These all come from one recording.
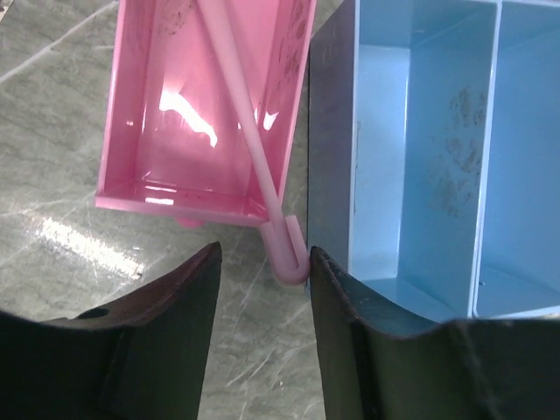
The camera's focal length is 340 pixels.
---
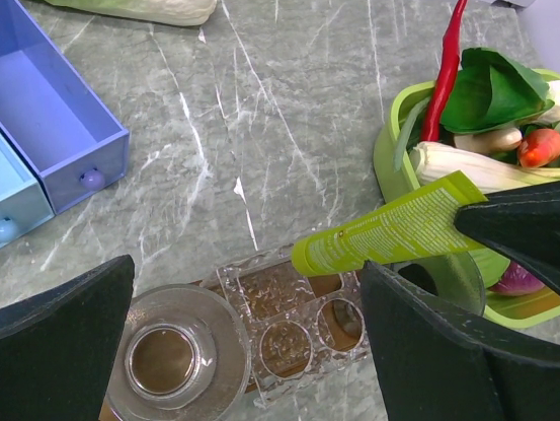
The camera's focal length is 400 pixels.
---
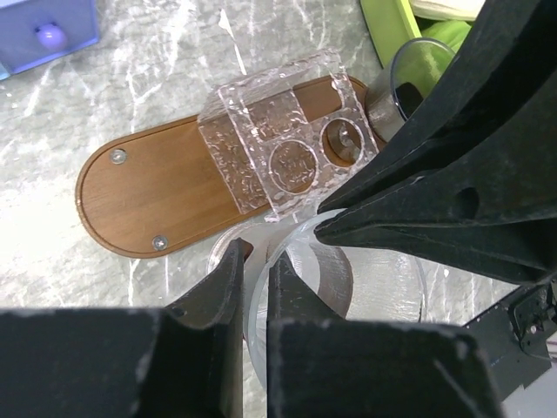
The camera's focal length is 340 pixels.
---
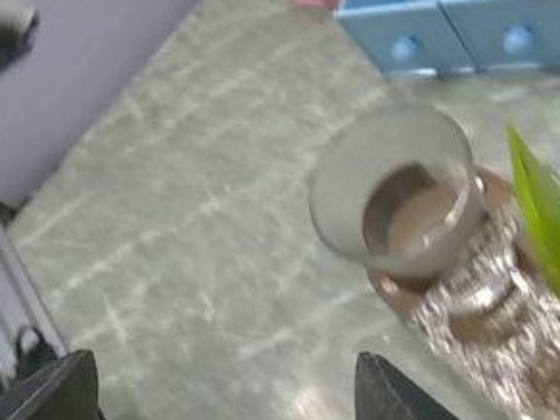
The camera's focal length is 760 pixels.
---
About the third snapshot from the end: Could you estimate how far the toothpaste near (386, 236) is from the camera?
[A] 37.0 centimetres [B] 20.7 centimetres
[B]
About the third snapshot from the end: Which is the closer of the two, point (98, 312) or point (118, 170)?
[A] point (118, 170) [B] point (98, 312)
[B]
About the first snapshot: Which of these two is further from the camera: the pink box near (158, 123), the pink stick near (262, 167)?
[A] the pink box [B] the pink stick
[A]
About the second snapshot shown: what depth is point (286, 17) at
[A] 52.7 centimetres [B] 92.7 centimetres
[A]
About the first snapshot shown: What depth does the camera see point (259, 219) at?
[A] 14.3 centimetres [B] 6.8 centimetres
[A]
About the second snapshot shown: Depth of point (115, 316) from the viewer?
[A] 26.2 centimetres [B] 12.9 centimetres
[B]
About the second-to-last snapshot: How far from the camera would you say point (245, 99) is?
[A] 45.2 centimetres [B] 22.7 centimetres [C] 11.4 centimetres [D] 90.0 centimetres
[B]
